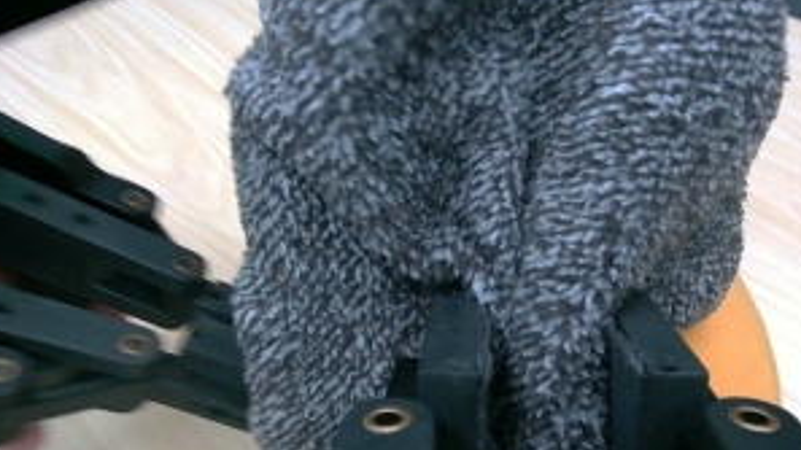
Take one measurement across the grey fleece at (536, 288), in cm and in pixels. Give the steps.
True size ≈ 9.1 cm
Endpoints: (235, 288), (724, 288)
Size in the image = 724 - 235 = 489 px
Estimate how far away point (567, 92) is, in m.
0.084
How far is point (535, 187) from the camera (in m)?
0.086
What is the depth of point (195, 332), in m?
0.132
